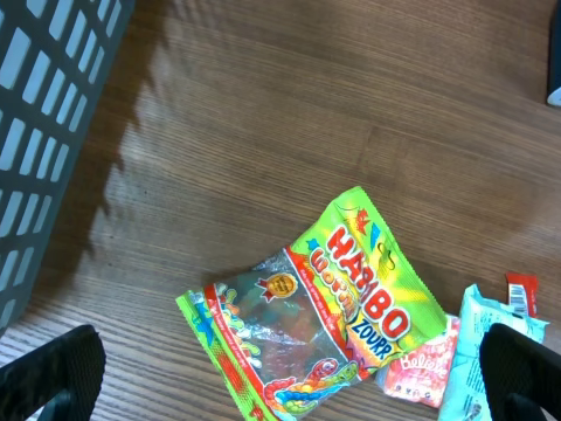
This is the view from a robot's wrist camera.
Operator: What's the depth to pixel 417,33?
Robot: Depth: 0.348 m.
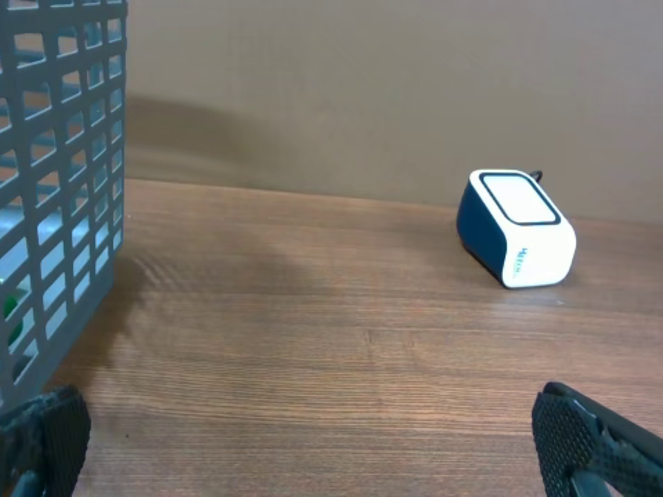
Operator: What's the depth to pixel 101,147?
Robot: Depth: 0.285 m.
